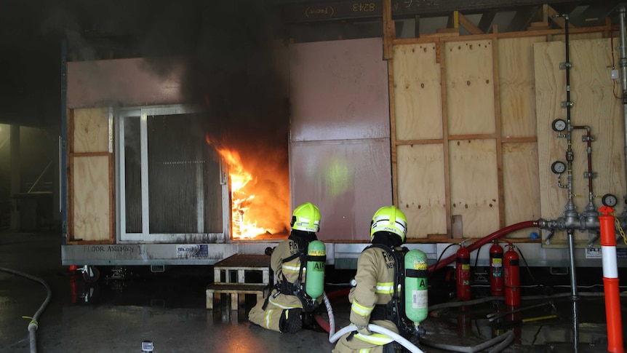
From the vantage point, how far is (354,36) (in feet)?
29.5

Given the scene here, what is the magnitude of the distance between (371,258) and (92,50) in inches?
273

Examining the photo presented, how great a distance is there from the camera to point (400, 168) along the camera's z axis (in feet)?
23.1

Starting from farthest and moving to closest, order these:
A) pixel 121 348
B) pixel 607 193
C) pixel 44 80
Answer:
1. pixel 44 80
2. pixel 607 193
3. pixel 121 348

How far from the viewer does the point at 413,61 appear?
23.1 feet

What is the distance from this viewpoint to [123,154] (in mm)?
7906

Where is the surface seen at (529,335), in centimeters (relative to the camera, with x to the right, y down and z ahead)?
(239, 175, 488)

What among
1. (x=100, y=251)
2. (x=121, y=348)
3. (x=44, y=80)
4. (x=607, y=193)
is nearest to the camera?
(x=121, y=348)

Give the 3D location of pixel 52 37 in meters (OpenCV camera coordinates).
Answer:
(-4.67, -2.48, 7.88)

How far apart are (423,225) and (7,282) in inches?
307

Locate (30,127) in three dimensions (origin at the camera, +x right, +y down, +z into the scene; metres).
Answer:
(-14.10, -2.43, 22.03)

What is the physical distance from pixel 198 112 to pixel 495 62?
16.1ft

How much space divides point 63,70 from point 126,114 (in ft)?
4.53

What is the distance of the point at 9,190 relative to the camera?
792 inches

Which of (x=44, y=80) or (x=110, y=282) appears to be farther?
(x=44, y=80)

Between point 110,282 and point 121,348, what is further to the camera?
point 110,282

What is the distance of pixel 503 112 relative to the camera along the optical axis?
22.5ft

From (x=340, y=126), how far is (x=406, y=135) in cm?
106

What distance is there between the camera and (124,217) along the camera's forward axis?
788cm

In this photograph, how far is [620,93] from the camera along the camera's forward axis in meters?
6.42

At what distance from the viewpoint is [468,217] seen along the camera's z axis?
6.87 m

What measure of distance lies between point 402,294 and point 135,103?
6074 mm
